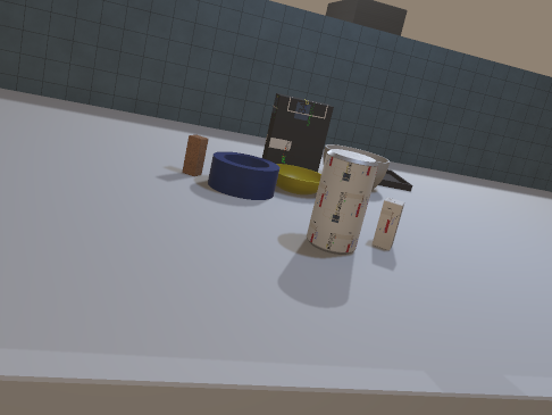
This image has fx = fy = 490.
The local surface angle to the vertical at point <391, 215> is 0 deg.
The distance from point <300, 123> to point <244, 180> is 21.8 cm.
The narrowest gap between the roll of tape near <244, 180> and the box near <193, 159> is 2.3 cm.
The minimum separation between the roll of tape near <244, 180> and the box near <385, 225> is 18.5 cm.
